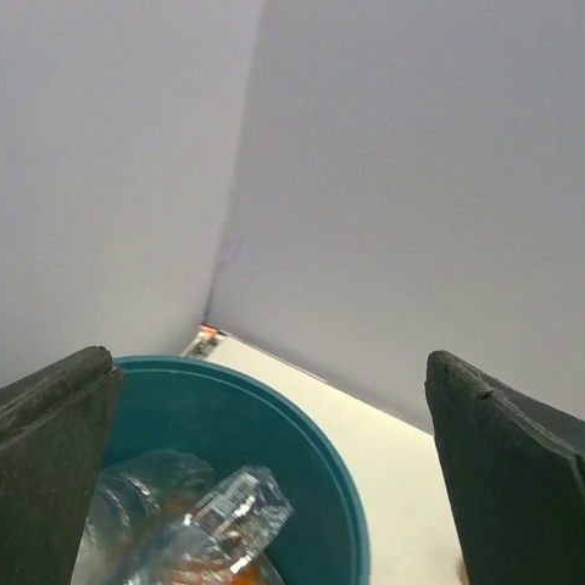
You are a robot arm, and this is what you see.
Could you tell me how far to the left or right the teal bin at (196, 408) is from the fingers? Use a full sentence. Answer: The horizontal offset in the image from the tool tip to the teal bin at (196, 408) is 6.4 centimetres to the left.
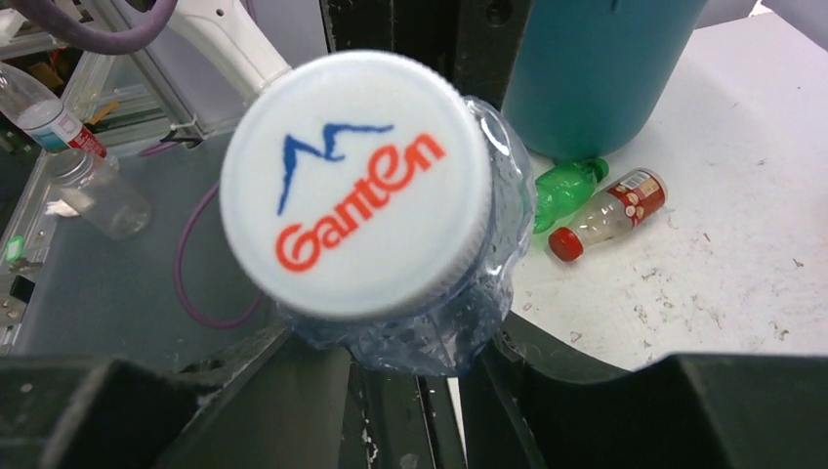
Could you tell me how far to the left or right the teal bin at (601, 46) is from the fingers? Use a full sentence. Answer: The horizontal offset in the image from the tool tip to the teal bin at (601, 46) is 19.3 centimetres to the right.
